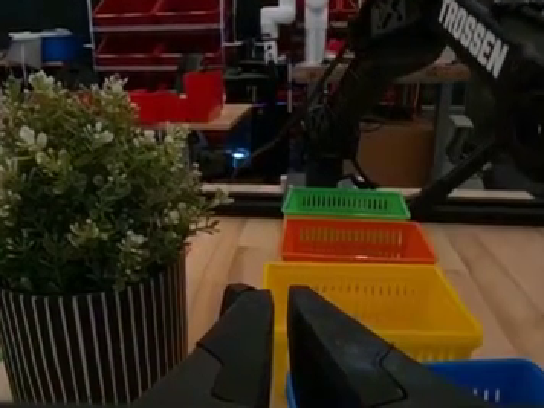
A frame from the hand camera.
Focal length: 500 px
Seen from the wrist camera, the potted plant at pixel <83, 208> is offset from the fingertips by ten centimetres to the left.
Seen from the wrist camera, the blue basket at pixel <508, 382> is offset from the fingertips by fifteen centimetres to the right.
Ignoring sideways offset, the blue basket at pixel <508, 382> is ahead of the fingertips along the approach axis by fifteen centimetres.
